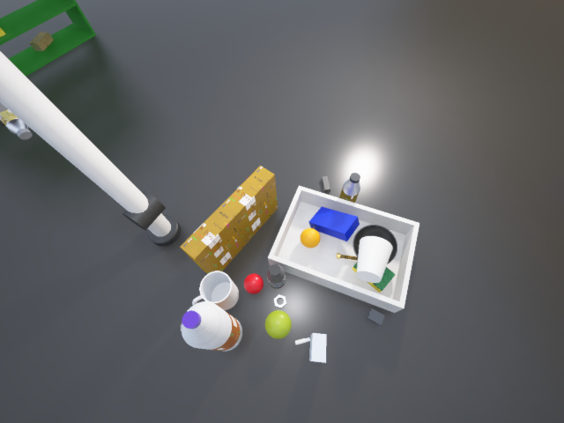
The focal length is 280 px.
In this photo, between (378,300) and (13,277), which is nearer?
(378,300)

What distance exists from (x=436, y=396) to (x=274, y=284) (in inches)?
19.05

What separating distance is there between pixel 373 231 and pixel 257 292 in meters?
0.39

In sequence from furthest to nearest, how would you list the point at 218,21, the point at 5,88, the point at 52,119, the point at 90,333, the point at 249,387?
the point at 218,21 > the point at 90,333 > the point at 249,387 > the point at 52,119 > the point at 5,88

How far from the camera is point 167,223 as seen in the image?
0.86 metres

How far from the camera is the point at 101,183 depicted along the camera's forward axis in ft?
2.08

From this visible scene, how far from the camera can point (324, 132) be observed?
3.610 feet

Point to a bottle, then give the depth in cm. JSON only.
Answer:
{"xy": [351, 188], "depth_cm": 82.7}

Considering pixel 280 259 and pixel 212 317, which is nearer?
pixel 212 317

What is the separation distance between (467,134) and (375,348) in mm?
879

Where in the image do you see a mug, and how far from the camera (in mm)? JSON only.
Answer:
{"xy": [218, 290], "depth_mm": 818}

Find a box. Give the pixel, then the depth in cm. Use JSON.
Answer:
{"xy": [317, 347], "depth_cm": 67.2}

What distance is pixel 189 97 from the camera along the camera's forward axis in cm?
122.1

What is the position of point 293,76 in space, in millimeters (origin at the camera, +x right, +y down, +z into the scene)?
(50, -618, 1266)

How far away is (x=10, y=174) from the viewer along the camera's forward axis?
1.05 m

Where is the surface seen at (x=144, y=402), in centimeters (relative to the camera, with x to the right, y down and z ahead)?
(-34.7, 48.0, 69.7)

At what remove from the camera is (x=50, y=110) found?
498 millimetres

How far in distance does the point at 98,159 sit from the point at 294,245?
1.850 ft

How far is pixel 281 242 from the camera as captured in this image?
848mm

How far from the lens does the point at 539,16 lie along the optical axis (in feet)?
4.69
